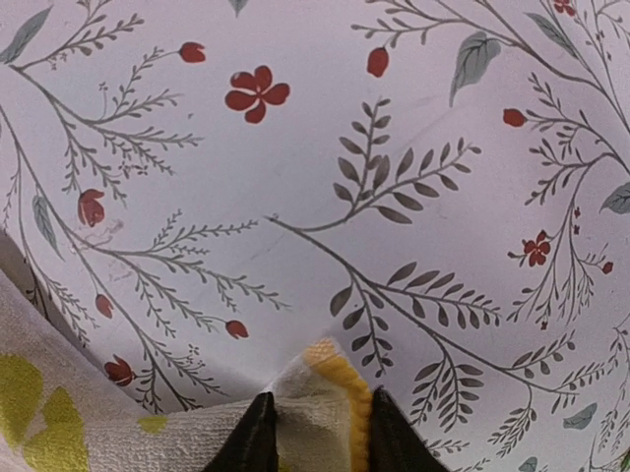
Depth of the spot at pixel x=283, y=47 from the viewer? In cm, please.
8.5 centimeters
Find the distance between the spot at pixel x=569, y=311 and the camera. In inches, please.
4.3 inches
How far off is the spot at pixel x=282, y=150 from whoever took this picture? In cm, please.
9.0 centimeters
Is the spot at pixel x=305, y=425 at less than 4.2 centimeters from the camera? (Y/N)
N
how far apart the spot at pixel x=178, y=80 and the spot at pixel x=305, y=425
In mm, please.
103 millimeters
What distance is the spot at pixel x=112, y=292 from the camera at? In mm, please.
91 millimeters
